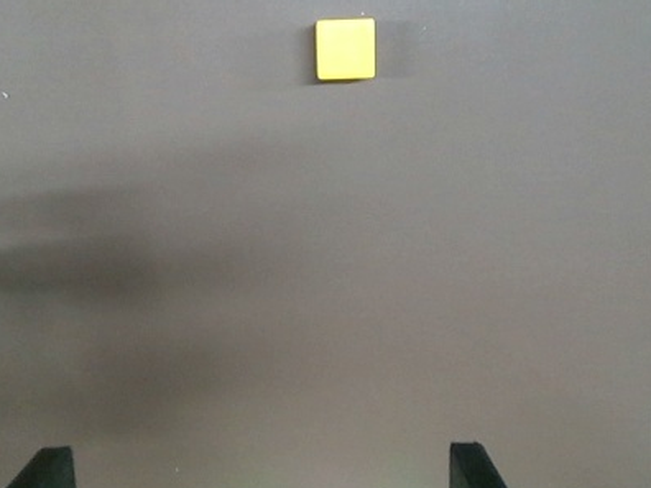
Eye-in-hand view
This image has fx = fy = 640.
* **the small yellow square at column 342, row 40 real width:** 0.05 m
